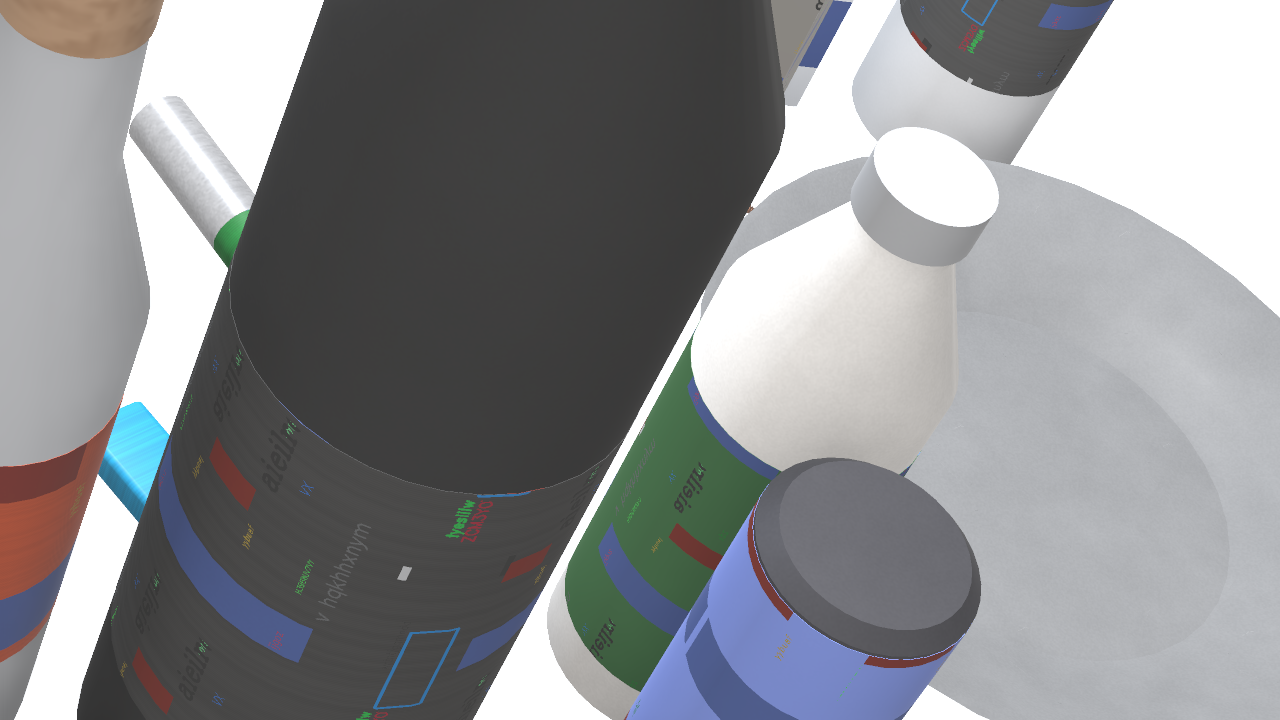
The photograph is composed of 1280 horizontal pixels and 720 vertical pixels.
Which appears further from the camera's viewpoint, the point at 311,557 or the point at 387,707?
the point at 387,707

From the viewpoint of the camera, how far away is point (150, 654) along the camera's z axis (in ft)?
1.961

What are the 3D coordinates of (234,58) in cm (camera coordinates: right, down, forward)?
(-12.1, -9.0, 81.7)

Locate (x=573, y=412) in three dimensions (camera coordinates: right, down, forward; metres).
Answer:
(-0.013, 0.010, 0.519)

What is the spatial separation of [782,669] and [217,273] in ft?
0.805

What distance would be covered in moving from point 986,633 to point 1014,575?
0.026 meters

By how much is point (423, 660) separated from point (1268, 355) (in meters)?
0.384

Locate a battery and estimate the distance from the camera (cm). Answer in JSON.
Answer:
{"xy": [194, 171], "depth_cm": 75.8}

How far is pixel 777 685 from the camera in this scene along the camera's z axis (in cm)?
58.7

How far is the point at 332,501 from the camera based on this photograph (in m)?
0.535

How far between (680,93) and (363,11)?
0.058m

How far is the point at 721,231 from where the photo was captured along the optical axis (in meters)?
0.498

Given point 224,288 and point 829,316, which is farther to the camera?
point 829,316

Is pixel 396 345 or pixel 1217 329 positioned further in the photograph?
pixel 1217 329

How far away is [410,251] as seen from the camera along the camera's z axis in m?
0.487

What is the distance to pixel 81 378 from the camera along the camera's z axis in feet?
1.757

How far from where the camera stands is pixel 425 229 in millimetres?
482

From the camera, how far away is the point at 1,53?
490 mm
